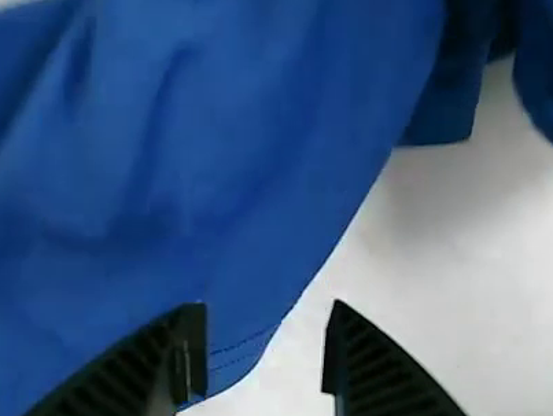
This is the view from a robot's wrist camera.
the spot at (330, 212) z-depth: 0.207 m
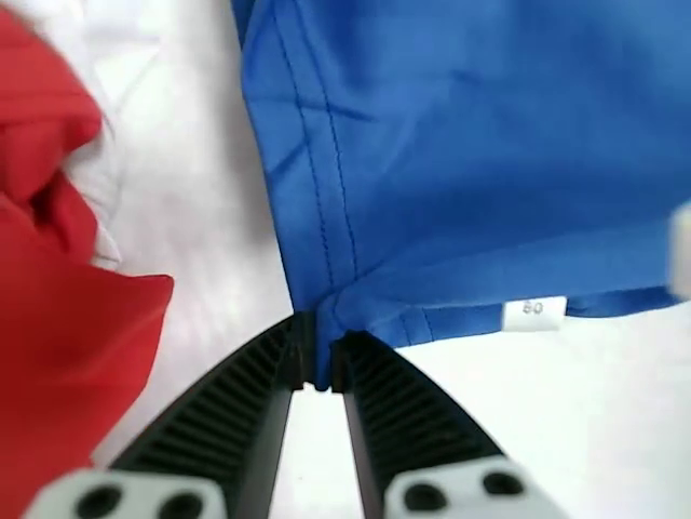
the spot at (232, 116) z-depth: 0.145 m
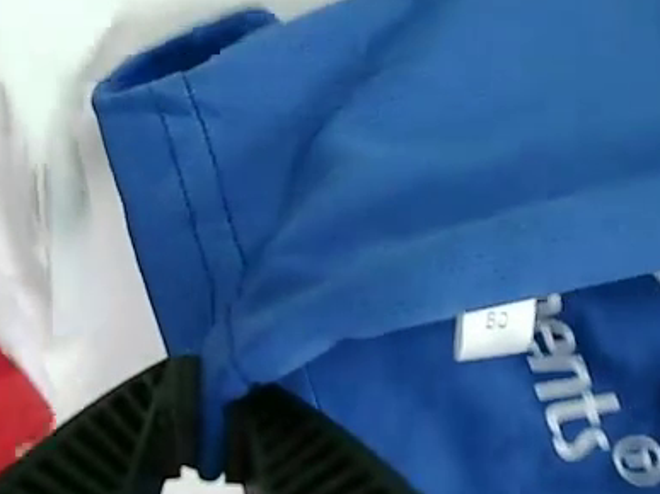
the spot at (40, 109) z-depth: 0.174 m
